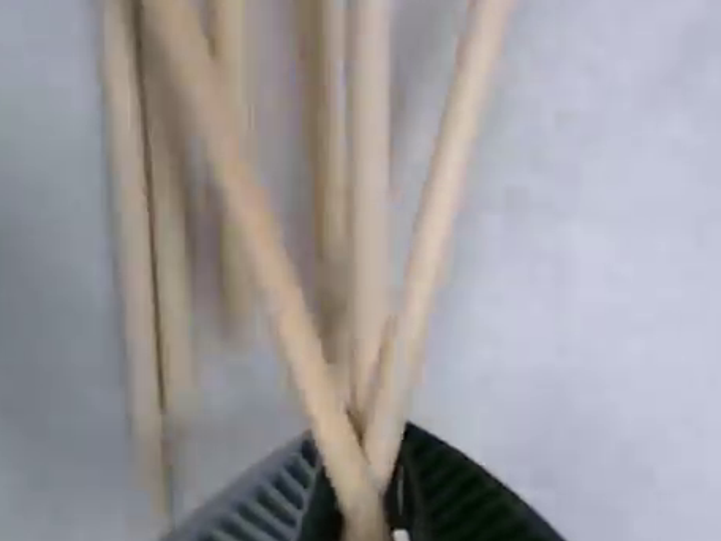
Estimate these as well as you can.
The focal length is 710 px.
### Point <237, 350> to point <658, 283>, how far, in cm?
About 8.2 centimeters, straight-line.

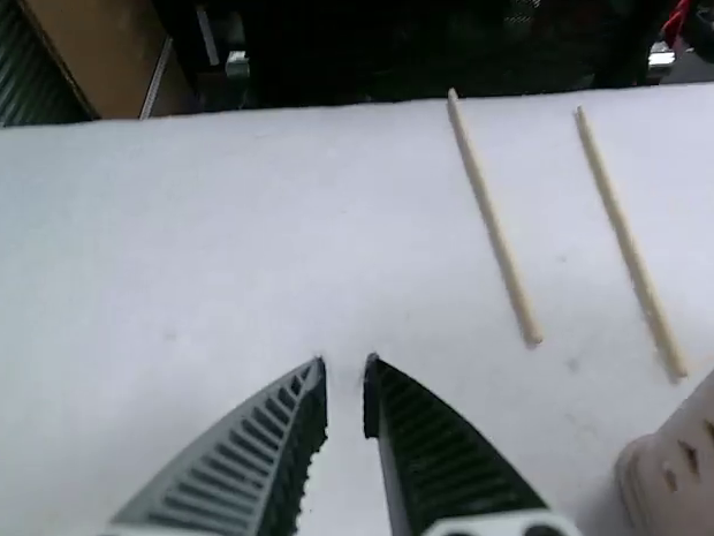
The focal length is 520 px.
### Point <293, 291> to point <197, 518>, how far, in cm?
About 18.4 centimeters, straight-line.

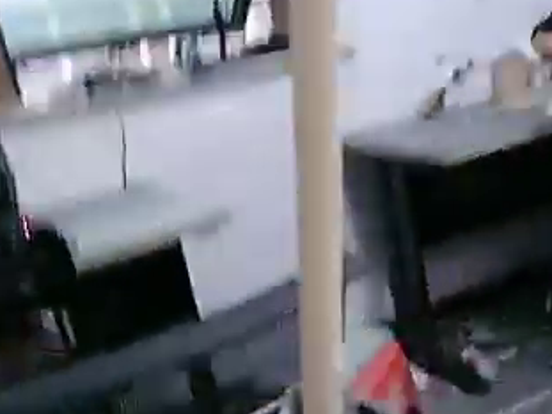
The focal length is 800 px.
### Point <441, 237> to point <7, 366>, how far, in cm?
About 156.4 centimeters, straight-line.

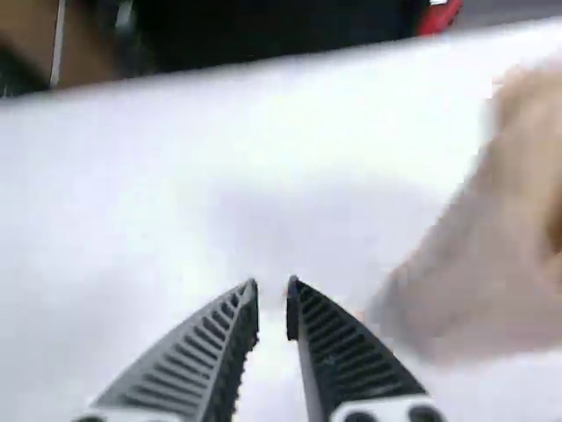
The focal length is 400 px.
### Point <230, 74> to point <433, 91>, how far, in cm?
About 18.5 centimeters, straight-line.

